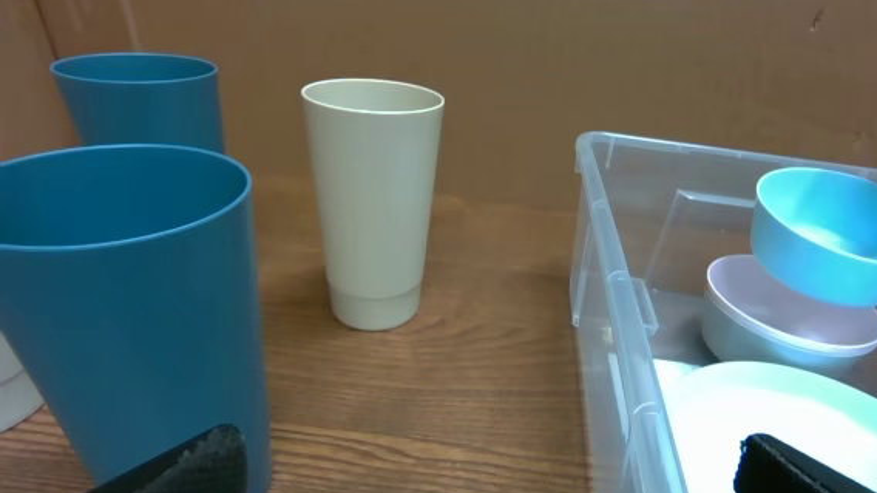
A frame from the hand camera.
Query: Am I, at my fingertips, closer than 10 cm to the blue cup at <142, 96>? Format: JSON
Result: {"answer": false}
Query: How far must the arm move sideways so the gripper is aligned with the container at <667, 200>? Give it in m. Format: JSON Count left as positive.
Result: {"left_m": -0.147}
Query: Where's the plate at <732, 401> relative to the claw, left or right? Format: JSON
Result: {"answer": "right"}
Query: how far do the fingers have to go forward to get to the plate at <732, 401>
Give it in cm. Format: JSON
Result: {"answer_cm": 17.9}
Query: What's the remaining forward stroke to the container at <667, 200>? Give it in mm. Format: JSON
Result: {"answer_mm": 341}
